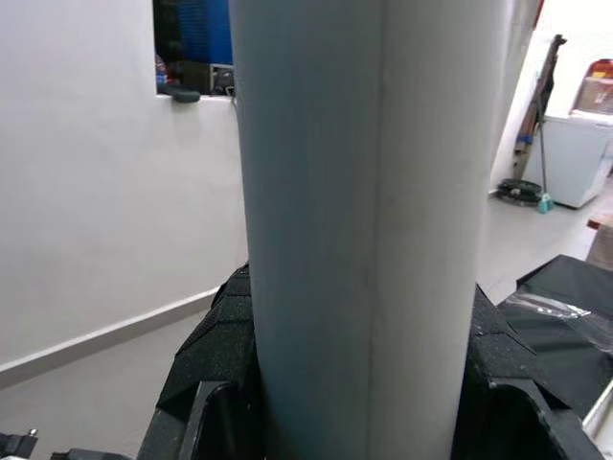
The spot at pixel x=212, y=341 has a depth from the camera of 6.4 cm.
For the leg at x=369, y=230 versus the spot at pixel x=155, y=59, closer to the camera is the leg at x=369, y=230.
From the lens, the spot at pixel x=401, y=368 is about 5.6 cm away.
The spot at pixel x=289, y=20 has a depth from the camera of 5.3 cm.
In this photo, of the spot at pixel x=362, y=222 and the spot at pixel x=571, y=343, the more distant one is the spot at pixel x=571, y=343.
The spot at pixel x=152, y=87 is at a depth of 101.2 cm.
